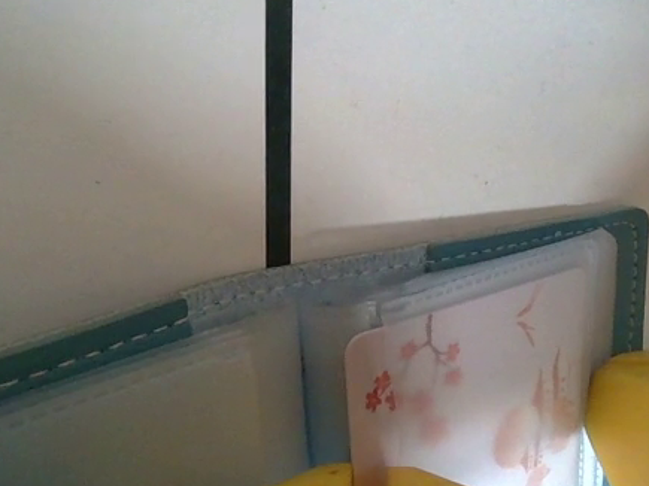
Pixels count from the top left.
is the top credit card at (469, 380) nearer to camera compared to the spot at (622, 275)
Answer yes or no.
yes
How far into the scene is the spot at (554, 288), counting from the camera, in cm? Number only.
11.4
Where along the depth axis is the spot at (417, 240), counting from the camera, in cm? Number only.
10.1
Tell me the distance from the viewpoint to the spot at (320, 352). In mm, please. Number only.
93
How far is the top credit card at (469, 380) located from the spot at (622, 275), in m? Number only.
0.049
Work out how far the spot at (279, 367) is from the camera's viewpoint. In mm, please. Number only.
92
